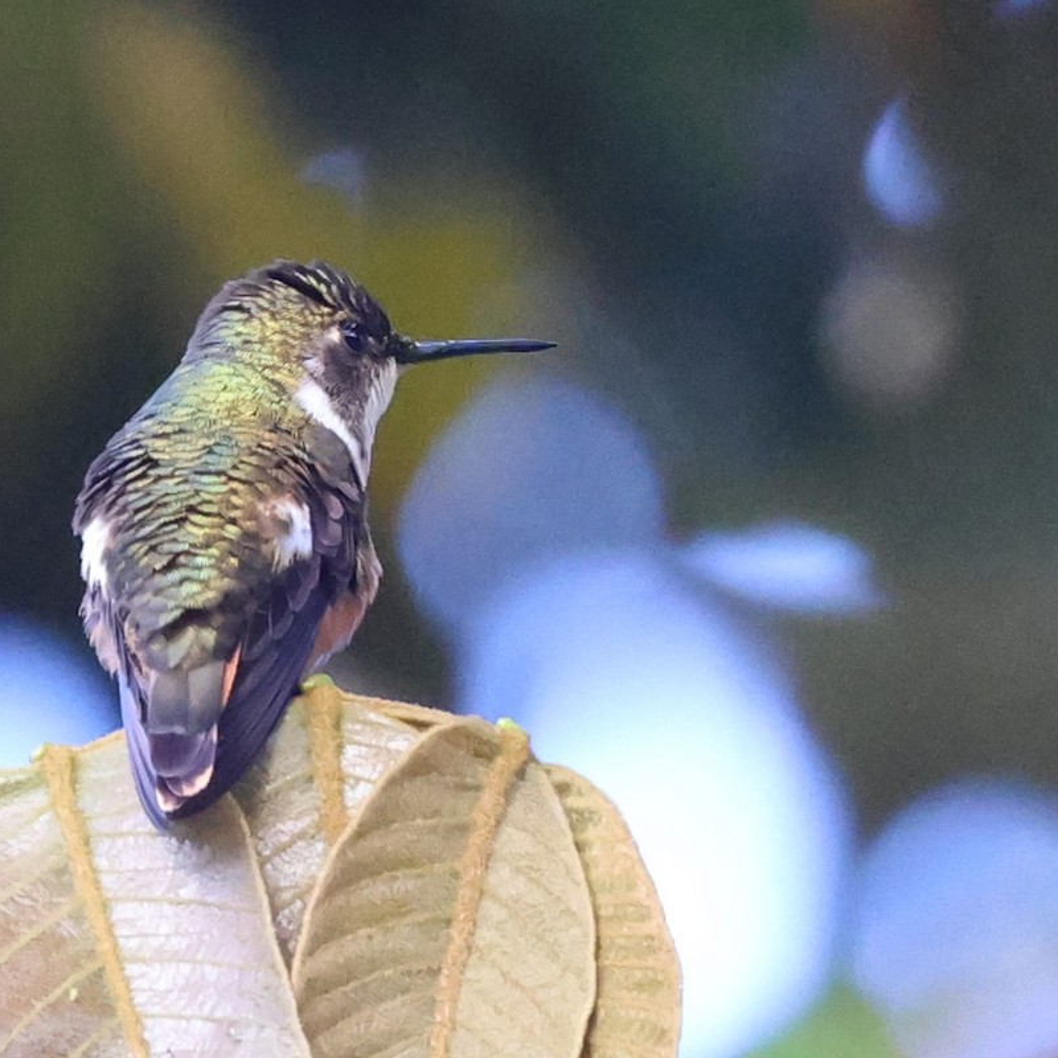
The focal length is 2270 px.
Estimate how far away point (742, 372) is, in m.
0.269
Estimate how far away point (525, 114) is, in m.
0.270
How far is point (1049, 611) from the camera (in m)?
0.258
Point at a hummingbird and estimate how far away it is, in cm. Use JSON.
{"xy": [241, 523], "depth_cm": 20.6}
